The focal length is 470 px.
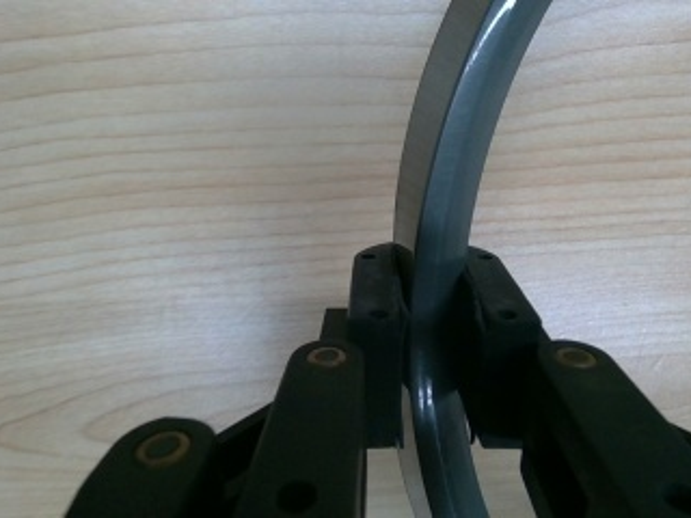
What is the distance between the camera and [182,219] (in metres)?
0.149

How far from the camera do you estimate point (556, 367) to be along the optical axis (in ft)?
0.227

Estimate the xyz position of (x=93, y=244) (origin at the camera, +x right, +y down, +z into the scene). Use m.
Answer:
(-0.077, -0.004, 0.150)

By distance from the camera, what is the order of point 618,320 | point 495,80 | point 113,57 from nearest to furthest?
point 495,80, point 113,57, point 618,320

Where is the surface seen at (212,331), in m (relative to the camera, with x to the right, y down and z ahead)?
(-0.043, 0.024, 0.156)

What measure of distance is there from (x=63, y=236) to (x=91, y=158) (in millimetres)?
26

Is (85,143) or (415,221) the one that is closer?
(415,221)

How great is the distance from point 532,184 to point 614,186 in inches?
1.16

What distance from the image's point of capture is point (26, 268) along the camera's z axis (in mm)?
150

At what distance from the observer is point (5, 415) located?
159 mm

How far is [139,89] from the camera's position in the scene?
0.142 m

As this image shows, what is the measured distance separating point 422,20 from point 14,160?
0.128 metres

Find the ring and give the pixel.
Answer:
[452,162]

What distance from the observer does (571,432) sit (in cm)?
5.9

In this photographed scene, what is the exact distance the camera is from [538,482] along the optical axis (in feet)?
0.230

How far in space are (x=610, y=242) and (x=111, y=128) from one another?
16.5 centimetres

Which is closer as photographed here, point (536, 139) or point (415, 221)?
point (415, 221)

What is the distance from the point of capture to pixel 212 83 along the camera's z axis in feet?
0.466
